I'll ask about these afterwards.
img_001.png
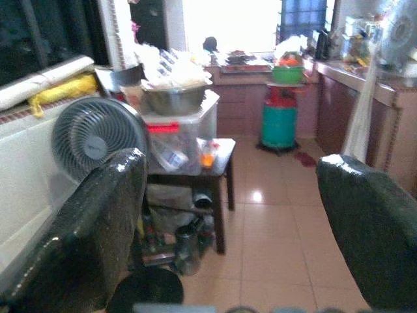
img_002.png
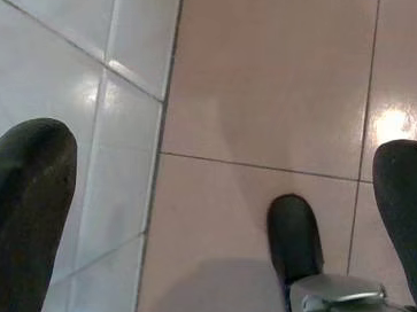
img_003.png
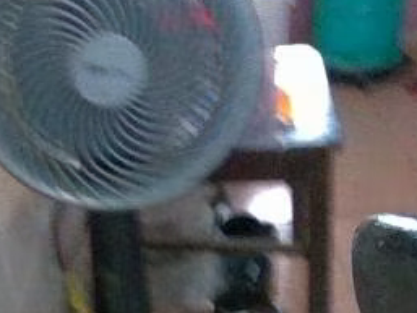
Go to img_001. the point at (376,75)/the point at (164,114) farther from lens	The point at (376,75)
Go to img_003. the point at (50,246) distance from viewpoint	42 inches
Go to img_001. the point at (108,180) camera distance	3 inches
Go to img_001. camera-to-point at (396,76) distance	44 inches
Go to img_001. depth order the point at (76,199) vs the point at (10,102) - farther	The point at (10,102)
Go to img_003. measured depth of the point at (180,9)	22 inches
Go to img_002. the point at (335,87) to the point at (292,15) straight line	5 inches
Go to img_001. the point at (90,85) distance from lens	38 inches
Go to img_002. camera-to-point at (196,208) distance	28 inches
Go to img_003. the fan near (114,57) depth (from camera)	22 inches
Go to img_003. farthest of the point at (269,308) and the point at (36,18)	The point at (269,308)
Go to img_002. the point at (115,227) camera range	23 inches
